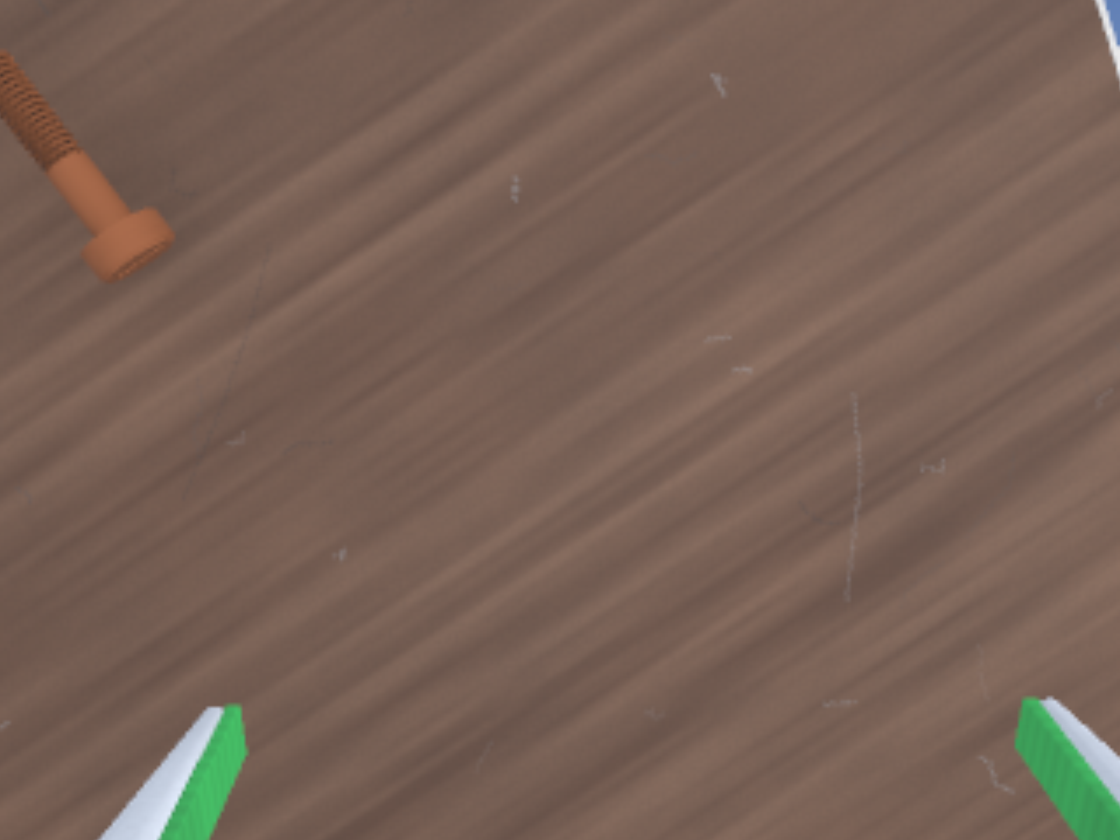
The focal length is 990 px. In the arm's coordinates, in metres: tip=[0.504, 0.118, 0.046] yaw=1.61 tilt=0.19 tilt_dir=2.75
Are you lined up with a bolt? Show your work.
Bolt: pixel (71, 173)
Going straight down, the gripper lands at: (604, 647)
Error right in the image ≈ -0.070 m
Error up in the image ≈ 0.071 m
Image right, in the arm's axes = (cos(yaw), sin(yaw)) = (cos(1.61), sin(1.61)) = (-0.039, 0.999)
Image up, in the arm's axes = (-sin(yaw), cos(yaw)) = (-0.999, -0.039)
Move = error right * image right + error up * image up = -0.070 * (-0.039, 0.999) + 0.071 * (-0.999, -0.039) = (-0.068, -0.073) m
Goal = tip + move = (0.504, 0.118) + (-0.068, -0.073) = (0.436, 0.045) m
Length of the move = sqrt((-0.068)^2 + (-0.073)^2) = 0.100 m
Lined up (within 0.02 m)? 0.100 >= 0.02, so no
